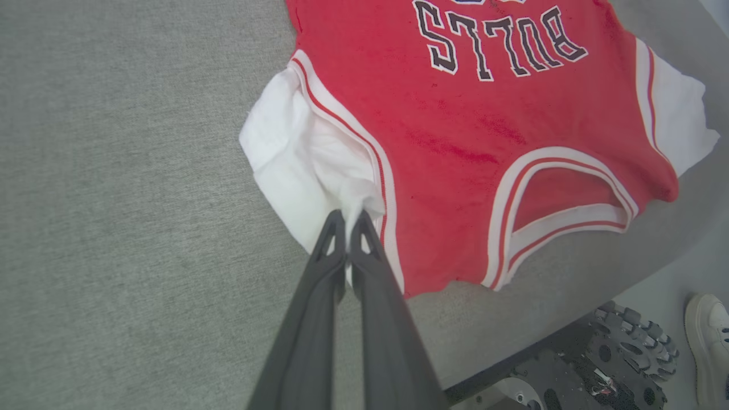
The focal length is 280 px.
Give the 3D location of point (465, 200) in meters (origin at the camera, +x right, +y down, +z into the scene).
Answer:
(0.069, 0.002, 0.188)

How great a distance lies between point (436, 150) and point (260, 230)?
0.124m

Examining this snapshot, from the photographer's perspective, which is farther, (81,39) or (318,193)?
(81,39)

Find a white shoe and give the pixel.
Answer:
(706,342)

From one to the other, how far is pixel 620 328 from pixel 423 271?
1.497 feet

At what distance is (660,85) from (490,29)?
0.182 m

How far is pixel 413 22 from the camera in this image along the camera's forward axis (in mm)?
211

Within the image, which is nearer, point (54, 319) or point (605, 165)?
point (54, 319)

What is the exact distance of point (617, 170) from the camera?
0.224m

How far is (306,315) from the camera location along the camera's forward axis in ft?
0.209

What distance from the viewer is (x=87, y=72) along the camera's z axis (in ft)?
0.526

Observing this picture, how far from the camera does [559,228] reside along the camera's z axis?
20.8 centimetres

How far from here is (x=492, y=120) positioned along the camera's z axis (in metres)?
0.207

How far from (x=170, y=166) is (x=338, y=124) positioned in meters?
0.099

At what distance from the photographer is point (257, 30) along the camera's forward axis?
0.189 metres

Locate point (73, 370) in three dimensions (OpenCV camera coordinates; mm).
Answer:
(-143, 86, 128)

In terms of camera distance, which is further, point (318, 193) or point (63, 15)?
point (63, 15)

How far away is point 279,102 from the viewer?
16.0cm
